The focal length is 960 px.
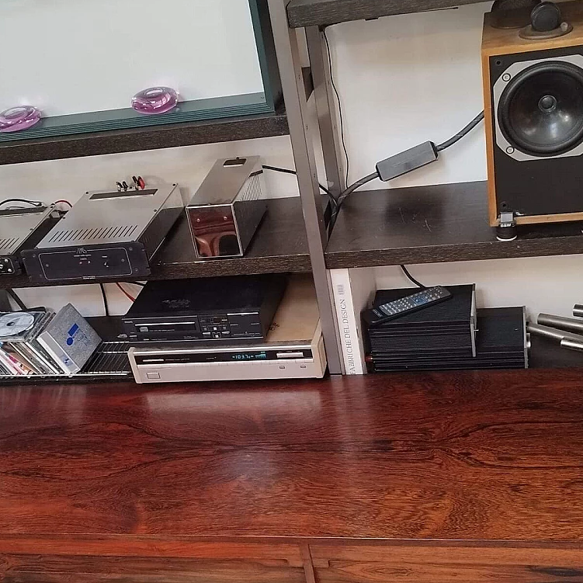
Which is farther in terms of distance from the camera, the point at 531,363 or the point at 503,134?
the point at 531,363

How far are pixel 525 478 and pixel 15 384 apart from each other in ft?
3.58

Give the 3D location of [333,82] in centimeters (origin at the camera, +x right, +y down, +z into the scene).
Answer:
(8, -39, 185)

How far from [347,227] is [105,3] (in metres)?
0.59

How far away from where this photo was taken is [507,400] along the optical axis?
1707 mm

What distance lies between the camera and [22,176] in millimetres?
2073

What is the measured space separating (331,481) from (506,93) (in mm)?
670

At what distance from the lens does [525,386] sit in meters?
1.74

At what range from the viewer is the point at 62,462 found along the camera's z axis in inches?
68.1

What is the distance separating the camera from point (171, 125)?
1.68 metres

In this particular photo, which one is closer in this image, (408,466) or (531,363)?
(408,466)

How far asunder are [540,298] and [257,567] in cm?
83

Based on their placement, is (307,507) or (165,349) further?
(165,349)

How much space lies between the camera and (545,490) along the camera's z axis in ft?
4.87

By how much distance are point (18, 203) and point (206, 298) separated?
21.3 inches

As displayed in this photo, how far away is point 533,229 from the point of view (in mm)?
1655

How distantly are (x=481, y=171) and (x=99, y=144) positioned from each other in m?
0.72

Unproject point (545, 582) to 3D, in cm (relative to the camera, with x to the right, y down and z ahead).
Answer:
(38, 44, 144)

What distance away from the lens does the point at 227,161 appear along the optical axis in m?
1.91

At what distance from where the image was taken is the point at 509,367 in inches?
72.1

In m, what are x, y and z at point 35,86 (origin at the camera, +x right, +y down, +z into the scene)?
(-0.48, -0.38, 1.80)
